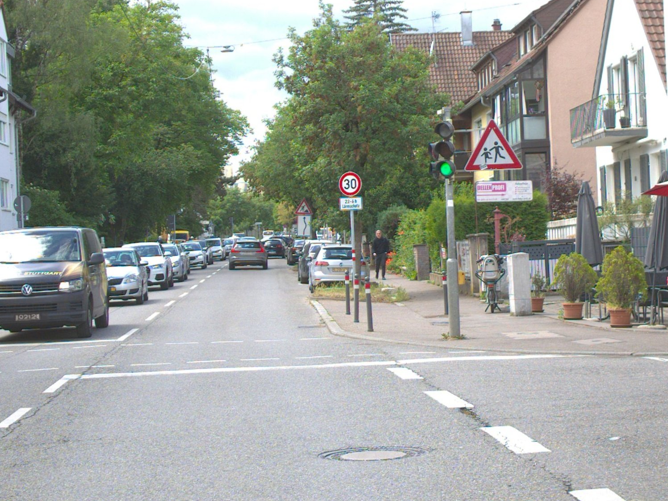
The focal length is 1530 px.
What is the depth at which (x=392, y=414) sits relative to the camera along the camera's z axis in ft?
44.1

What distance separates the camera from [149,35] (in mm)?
78043

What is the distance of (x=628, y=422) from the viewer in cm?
1223

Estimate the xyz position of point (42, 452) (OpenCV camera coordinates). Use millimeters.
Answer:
(-2222, 1524, 11661)

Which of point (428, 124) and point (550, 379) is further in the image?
point (428, 124)

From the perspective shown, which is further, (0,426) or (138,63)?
(138,63)

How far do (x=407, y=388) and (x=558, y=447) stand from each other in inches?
192

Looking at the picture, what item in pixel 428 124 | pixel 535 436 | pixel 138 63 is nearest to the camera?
pixel 535 436

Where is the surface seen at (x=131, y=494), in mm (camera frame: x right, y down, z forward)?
(-1257, 1502, 9481)

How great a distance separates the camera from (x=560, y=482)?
948 centimetres

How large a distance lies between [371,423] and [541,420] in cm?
143

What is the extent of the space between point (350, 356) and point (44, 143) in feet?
178

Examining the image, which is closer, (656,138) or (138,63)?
(656,138)

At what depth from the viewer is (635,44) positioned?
4236 cm

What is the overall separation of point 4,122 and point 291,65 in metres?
21.5

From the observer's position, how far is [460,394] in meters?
15.2

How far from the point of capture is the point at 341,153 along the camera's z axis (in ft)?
129

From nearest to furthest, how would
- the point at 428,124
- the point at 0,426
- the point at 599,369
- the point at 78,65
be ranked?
the point at 0,426 → the point at 599,369 → the point at 428,124 → the point at 78,65

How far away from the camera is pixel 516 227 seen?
130ft

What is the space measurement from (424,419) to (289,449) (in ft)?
6.64

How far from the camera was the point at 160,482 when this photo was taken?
9.97 metres

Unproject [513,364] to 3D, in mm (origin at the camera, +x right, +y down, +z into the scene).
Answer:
(2206, 1384, 18780)

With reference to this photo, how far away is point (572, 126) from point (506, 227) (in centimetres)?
1317
